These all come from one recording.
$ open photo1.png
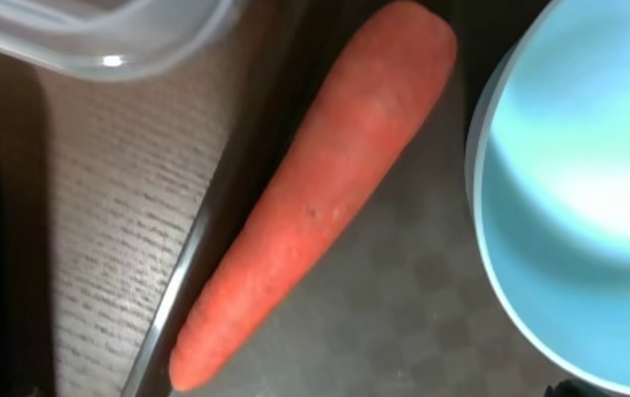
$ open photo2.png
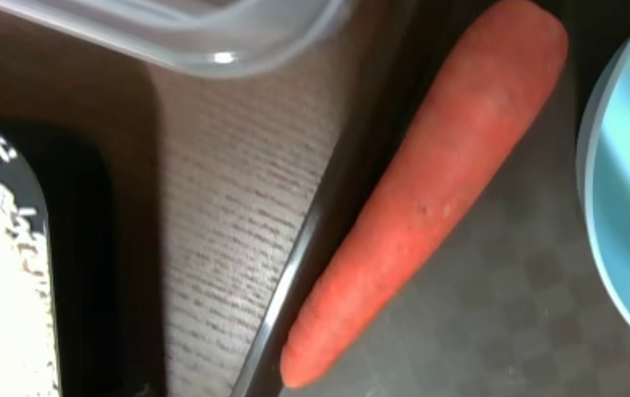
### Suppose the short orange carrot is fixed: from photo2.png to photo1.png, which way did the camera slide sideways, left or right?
right

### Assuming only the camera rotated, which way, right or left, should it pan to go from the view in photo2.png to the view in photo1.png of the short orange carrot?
right

